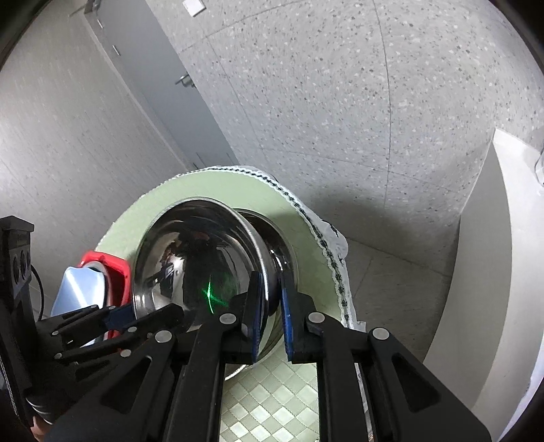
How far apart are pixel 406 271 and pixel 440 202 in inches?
19.42

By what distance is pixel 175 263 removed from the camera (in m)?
0.17

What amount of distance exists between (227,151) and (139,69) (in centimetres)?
92.0

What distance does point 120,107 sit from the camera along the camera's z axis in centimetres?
116.6

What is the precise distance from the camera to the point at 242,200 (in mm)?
285

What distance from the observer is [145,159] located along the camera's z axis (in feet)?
4.99

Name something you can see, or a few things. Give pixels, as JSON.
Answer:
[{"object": "steel bowl", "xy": [190, 258]}]

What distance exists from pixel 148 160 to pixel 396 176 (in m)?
1.79

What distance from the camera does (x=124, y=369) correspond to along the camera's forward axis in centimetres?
4.5

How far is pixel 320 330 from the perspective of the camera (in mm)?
70

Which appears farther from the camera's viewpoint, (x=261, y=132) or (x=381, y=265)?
(x=381, y=265)

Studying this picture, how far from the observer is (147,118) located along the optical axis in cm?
137.8

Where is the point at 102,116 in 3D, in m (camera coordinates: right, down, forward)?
(-1.281, -0.831, 1.077)

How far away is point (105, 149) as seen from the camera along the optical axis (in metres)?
1.21

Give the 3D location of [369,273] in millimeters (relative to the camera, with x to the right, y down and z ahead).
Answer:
(529, 261, 993)

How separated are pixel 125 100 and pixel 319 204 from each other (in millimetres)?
1665

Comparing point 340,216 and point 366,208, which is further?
point 340,216

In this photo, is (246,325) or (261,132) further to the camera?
(261,132)
